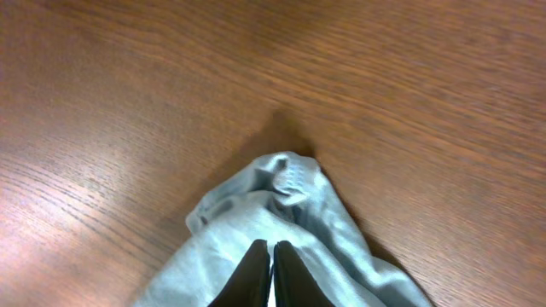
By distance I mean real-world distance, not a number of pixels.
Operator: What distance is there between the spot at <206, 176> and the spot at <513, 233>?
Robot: 0.203 m.
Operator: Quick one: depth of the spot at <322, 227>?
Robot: 0.185 m.
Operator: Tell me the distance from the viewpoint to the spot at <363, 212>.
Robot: 0.186 m.
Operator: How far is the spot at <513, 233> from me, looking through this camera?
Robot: 0.165 m.
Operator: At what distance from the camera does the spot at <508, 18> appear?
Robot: 0.152 m.
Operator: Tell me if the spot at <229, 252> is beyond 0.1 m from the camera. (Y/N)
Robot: Y.
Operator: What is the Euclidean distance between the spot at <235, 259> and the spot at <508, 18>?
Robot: 0.215 m.
